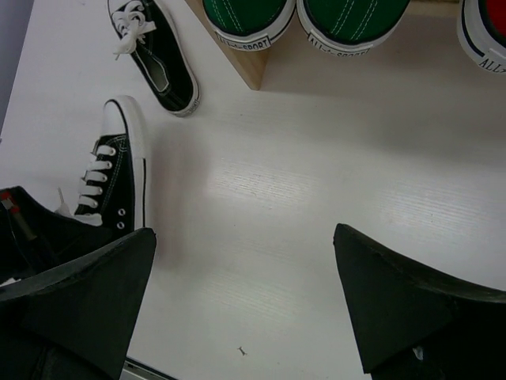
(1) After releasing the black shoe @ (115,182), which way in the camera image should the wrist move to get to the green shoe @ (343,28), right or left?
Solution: right
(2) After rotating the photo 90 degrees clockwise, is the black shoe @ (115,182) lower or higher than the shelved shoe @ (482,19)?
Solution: higher
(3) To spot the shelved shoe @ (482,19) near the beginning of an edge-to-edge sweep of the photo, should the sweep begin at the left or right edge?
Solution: right
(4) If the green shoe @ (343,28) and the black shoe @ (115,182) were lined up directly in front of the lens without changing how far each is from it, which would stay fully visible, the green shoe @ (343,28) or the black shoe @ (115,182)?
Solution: the green shoe
